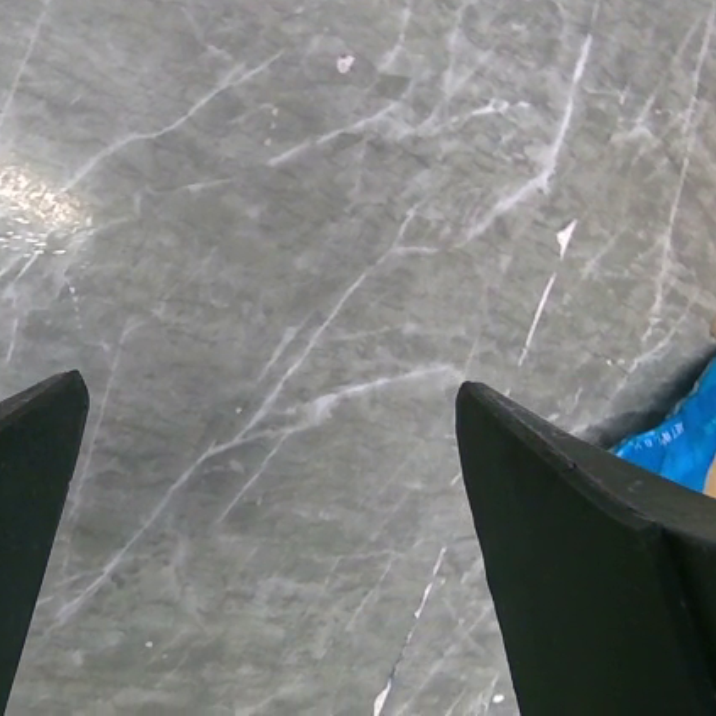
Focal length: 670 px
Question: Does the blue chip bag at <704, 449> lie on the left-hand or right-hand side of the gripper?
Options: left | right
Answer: right

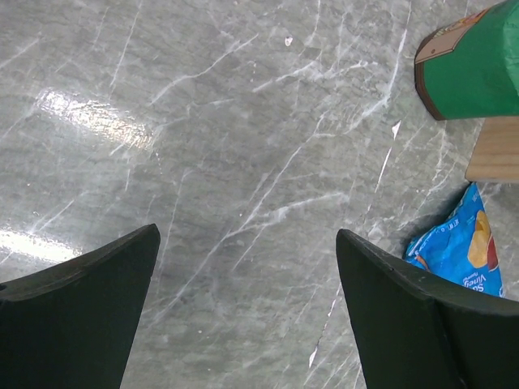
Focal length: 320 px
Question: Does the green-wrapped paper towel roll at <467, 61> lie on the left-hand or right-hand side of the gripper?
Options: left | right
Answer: right

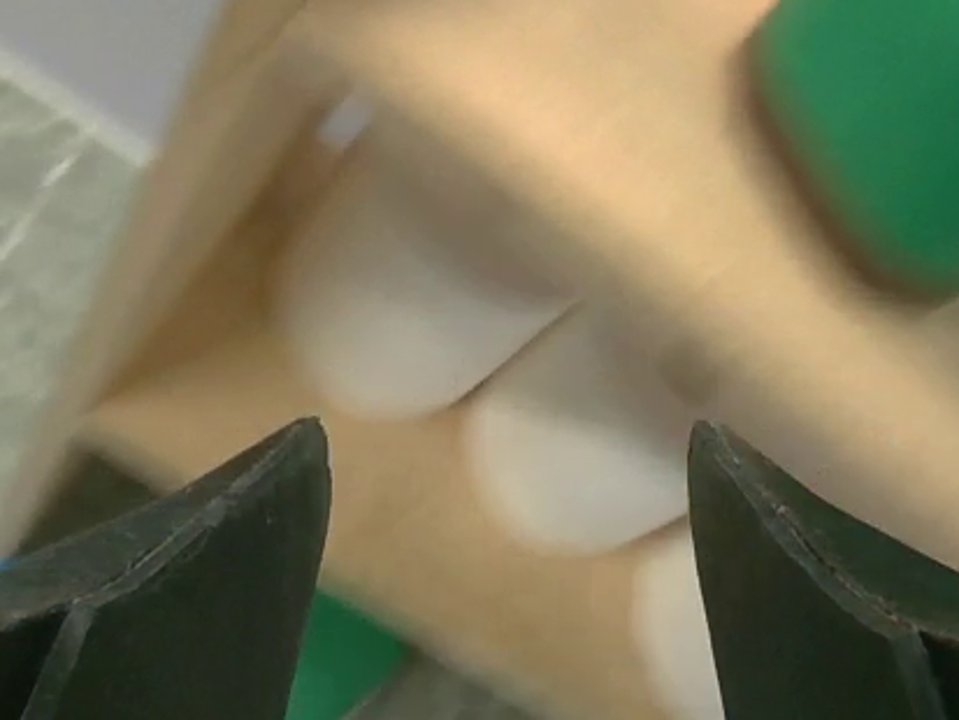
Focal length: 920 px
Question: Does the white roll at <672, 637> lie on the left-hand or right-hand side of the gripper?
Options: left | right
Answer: right

